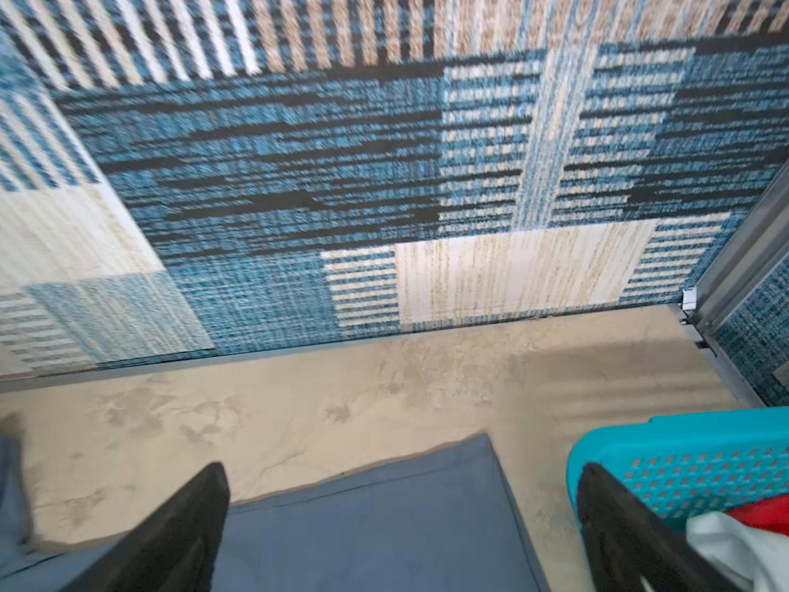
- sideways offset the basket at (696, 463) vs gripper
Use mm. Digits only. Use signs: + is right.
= 188
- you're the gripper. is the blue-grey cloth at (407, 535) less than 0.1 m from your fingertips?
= no
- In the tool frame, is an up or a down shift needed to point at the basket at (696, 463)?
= down
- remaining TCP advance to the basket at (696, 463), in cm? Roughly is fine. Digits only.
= 9
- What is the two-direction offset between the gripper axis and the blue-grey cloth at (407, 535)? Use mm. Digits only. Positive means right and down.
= 5, 199
